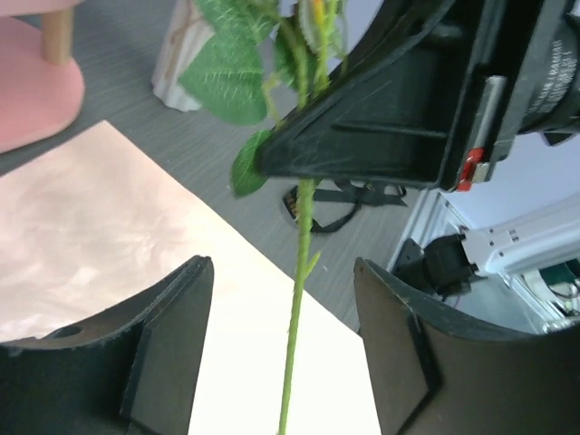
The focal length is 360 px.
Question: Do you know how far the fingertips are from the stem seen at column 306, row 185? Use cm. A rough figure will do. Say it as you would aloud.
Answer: Four centimetres.

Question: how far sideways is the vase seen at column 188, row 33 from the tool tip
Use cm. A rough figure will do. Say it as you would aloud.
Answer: Twelve centimetres left.

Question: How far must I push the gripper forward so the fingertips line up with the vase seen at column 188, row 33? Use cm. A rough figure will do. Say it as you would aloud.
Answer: Thirty-eight centimetres.

